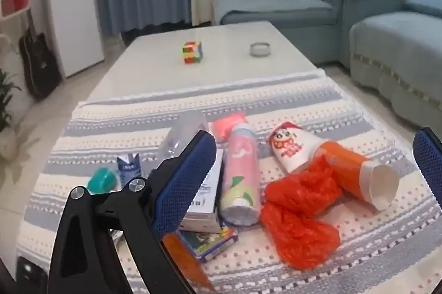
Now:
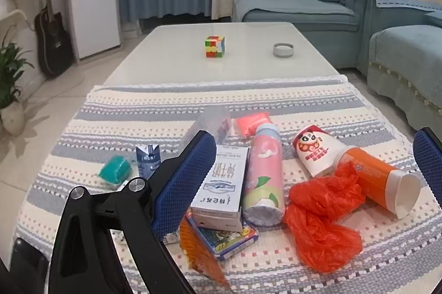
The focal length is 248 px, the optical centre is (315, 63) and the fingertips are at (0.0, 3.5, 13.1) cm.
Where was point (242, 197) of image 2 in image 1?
[217, 198]
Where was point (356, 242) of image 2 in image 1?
[333, 237]
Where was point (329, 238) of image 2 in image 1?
[306, 234]
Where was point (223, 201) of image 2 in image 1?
[199, 203]
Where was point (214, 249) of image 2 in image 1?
[196, 251]
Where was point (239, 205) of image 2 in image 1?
[214, 206]
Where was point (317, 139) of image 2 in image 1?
[291, 135]
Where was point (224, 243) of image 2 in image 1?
[205, 245]
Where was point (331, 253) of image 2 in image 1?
[308, 249]
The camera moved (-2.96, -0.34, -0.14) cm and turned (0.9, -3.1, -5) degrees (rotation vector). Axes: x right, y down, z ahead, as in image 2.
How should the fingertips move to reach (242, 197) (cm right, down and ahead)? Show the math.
Match in image 1: (217, 198)
Lens distortion: too large to triangulate
Depth by eye ≈ 24.4 cm
Right of the camera ≈ -8.4 cm
Down from the camera ≈ 15.4 cm
Offset = (right, down, depth) - fingertips = (-8.4, 15.4, 24.4) - (0.0, 3.5, 13.1) = (-8.4, 11.9, 11.3) cm
Between the fingers? no
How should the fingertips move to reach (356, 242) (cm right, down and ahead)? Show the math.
Match in image 1: (333, 237)
Lens distortion: too large to triangulate
Depth by eye ≈ 21.1 cm
Right of the camera ≈ 4.4 cm
Down from the camera ≈ 19.2 cm
Offset = (right, down, depth) - fingertips = (4.4, 19.2, 21.1) - (0.0, 3.5, 13.1) = (4.4, 15.7, 8.0) cm
Between the fingers? no
